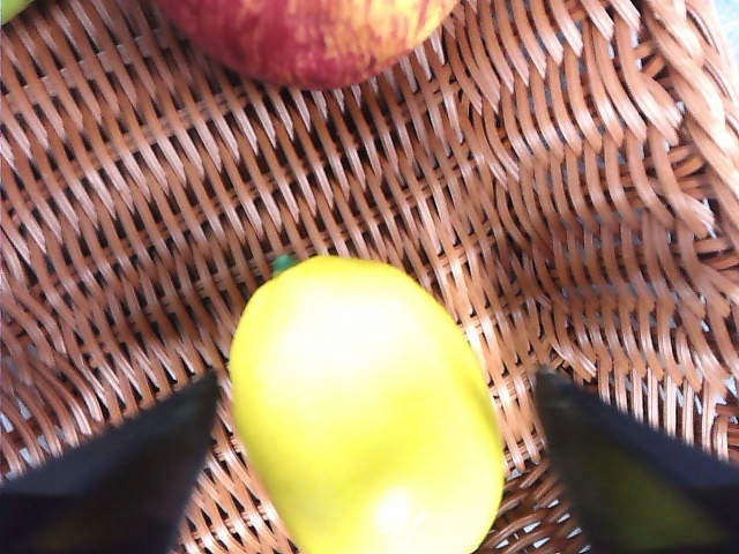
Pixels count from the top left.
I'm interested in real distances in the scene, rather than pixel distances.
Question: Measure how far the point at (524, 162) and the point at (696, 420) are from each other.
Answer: 0.083 m

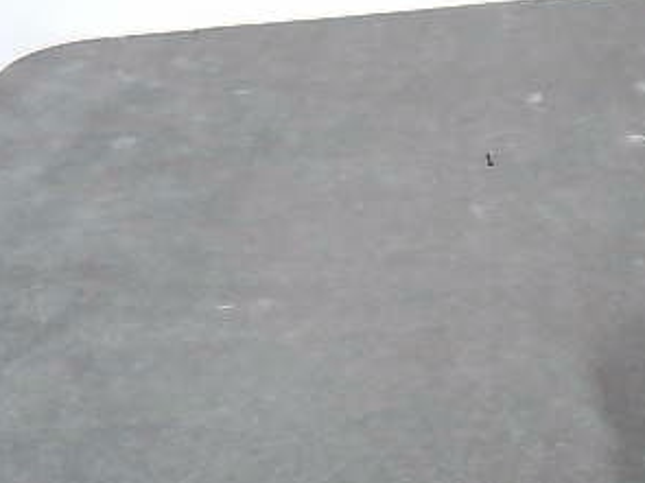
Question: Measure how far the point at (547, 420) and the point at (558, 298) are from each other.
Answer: 0.076 m

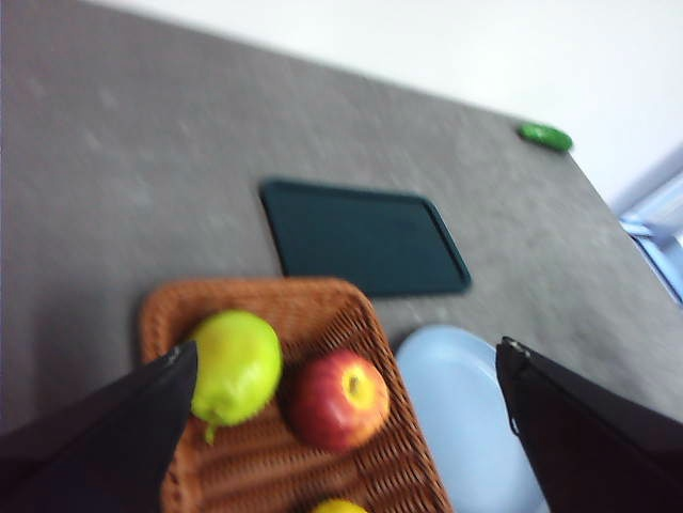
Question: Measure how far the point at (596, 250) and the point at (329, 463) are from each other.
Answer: 0.716 m

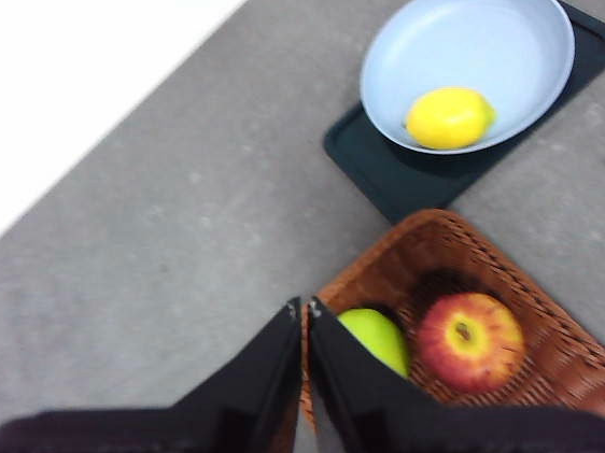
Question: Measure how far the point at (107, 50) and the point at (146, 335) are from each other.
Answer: 0.387 m

